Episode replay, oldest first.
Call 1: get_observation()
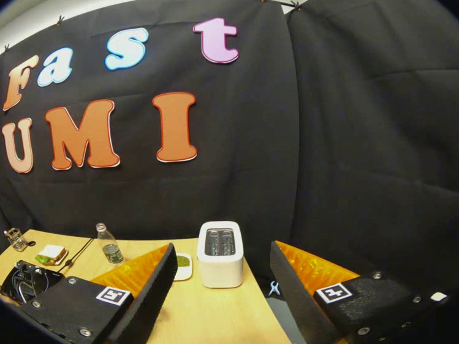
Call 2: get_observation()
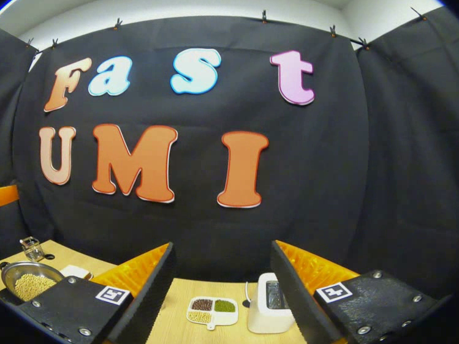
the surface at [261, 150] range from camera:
22.8 inches
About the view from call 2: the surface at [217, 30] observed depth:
21.0 inches
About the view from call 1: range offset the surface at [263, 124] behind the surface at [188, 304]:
10.8 inches
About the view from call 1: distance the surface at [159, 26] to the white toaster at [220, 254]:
34.5 inches
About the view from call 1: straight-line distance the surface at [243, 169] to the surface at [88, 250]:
28.6 inches
